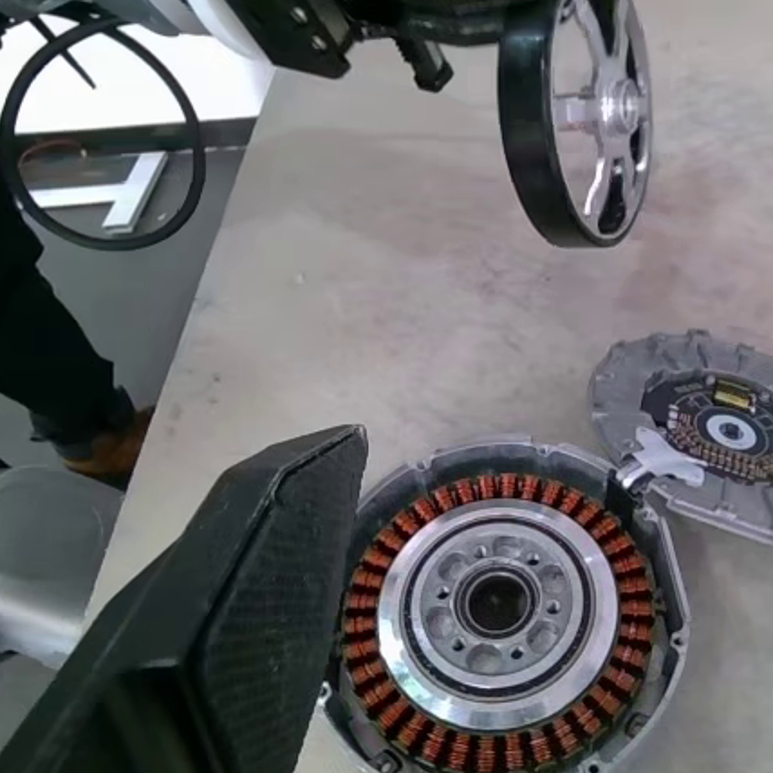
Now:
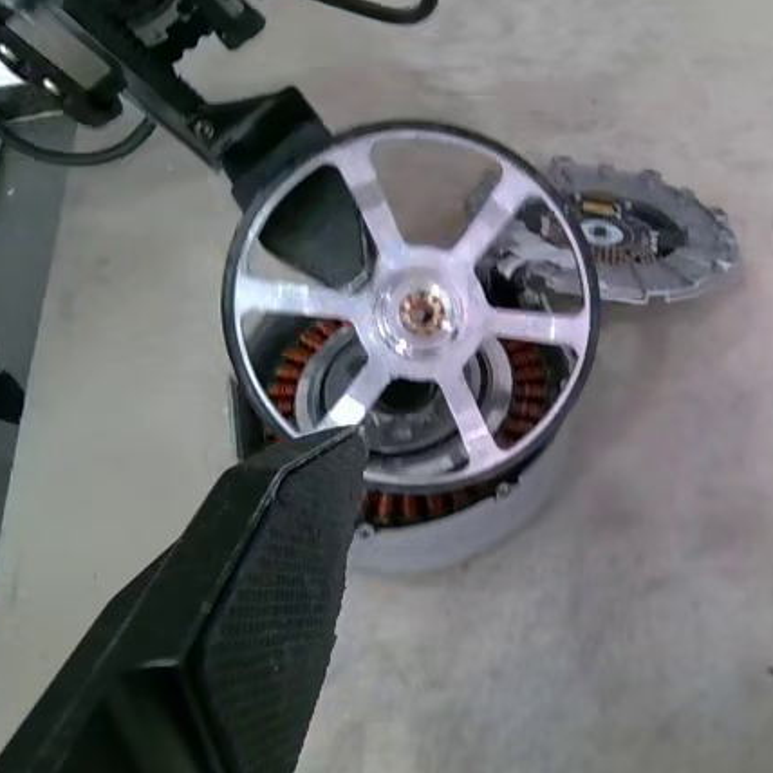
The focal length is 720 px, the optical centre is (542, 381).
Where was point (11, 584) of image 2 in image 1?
hidden
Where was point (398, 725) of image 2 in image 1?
out of view
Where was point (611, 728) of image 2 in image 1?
out of view
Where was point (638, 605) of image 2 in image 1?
out of view
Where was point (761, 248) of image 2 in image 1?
out of view
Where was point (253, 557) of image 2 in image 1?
on the gripper
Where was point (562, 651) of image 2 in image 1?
out of view
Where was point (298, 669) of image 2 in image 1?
on the gripper
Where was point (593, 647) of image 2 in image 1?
out of view
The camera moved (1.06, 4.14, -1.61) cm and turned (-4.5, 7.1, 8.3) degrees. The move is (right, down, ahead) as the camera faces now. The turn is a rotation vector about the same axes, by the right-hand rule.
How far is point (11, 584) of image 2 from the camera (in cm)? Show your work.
In image 1: hidden, so can't triangulate
Depth ≈ 19.7 cm
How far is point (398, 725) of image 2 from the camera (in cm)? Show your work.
In image 1: out of view, so can't triangulate
Depth ≈ 17.2 cm
